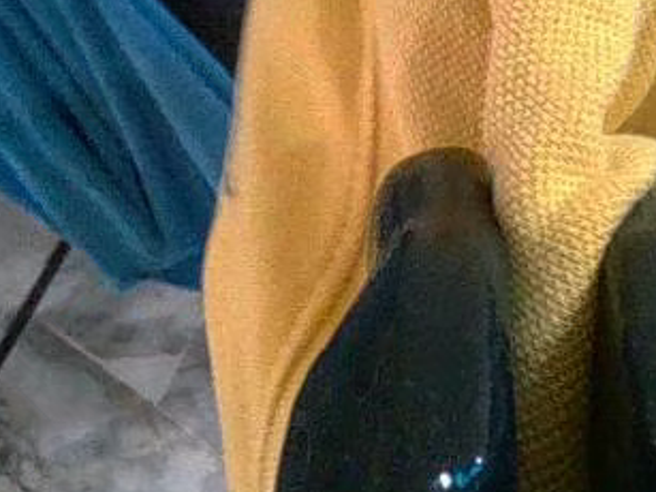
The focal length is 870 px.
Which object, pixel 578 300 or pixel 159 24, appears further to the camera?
pixel 159 24

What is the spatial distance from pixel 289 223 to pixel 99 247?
2.300 feet

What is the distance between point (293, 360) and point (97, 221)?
692mm

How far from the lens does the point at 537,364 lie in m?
0.07

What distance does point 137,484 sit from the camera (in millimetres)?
1046

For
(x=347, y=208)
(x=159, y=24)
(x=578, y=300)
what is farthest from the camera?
(x=159, y=24)

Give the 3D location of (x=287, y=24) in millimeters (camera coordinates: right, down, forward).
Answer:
(-7, -37, 146)

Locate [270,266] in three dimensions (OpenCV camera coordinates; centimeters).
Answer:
(-0.9, 0.3, 13.8)

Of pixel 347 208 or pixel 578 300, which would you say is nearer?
pixel 578 300

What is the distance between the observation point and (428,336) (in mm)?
62

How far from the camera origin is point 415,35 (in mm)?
98

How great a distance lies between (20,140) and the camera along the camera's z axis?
0.71m

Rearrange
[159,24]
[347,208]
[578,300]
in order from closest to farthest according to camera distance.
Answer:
1. [578,300]
2. [347,208]
3. [159,24]

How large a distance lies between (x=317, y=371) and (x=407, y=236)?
1.3 cm

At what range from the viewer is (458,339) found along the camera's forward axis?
62 mm

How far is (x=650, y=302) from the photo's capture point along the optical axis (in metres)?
0.06

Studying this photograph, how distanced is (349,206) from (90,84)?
59.9cm

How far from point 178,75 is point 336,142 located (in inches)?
21.39

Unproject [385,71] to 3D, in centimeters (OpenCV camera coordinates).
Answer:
(0.7, -2.3, 11.0)

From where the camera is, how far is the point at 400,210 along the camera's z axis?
0.261ft

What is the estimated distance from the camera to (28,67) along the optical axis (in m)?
0.67

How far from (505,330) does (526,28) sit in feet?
0.10

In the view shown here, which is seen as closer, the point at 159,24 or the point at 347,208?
the point at 347,208
